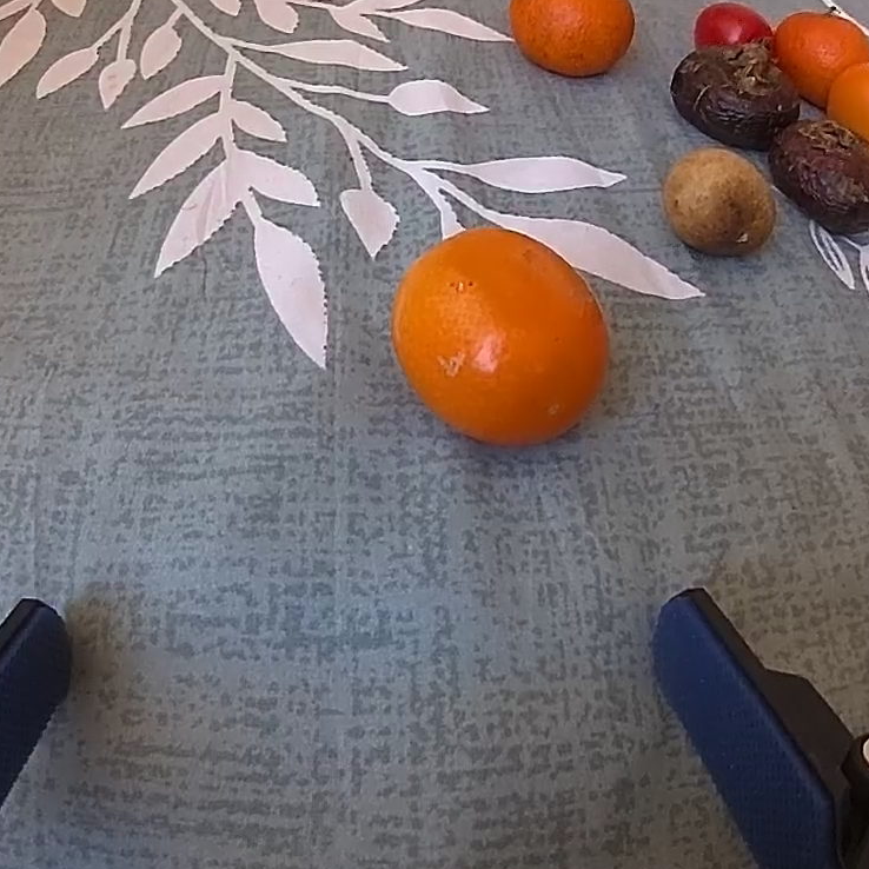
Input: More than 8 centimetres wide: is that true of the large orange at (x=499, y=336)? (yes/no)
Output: no
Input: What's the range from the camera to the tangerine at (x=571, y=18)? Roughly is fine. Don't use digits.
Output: nineteen centimetres
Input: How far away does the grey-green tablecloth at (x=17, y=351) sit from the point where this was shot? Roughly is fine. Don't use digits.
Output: fourteen centimetres
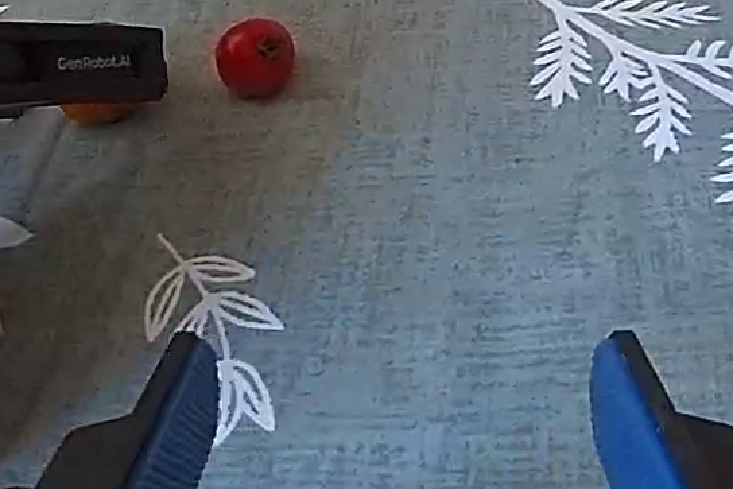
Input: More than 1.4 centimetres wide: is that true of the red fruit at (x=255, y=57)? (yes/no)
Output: yes
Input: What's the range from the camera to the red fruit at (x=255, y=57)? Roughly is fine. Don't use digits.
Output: twenty-eight centimetres
